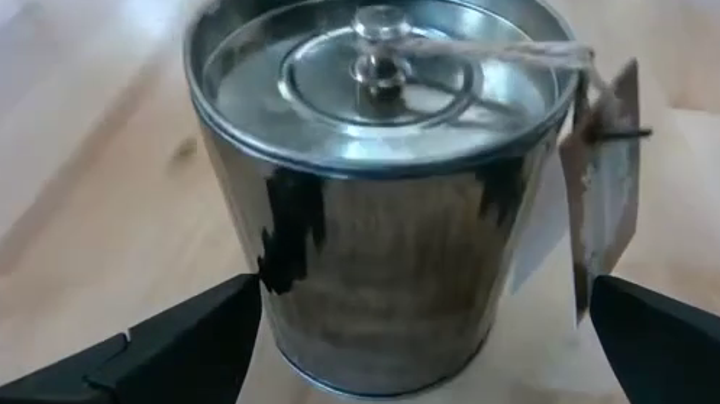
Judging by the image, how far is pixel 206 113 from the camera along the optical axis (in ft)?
0.282

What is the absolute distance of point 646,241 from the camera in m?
0.179

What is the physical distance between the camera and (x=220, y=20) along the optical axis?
0.103 metres

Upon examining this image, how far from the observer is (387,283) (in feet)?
0.311

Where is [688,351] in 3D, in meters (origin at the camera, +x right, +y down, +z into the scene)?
(0.055, 0.025, 0.074)

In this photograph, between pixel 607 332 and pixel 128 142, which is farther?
pixel 128 142

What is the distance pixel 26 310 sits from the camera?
0.554ft

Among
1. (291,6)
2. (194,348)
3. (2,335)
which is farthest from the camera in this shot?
(2,335)

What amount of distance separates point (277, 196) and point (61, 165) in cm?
18.2

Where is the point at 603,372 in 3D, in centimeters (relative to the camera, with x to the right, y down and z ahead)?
(7.9, 5.5, 14.5)

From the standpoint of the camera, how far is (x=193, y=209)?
0.199 m

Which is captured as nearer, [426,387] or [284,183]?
[284,183]

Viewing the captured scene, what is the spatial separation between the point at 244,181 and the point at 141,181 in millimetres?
146

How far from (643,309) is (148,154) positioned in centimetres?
20.9

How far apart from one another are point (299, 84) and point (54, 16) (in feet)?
0.998

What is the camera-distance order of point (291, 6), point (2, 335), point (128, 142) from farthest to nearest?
point (128, 142)
point (2, 335)
point (291, 6)

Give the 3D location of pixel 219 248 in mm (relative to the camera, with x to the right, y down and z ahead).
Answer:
(-54, 18, 185)

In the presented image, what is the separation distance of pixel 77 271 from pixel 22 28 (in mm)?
211

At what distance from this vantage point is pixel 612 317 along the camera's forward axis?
0.313 feet

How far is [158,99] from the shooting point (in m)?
0.252

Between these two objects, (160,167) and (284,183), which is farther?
(160,167)

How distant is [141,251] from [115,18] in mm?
201

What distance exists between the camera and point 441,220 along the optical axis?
0.272ft
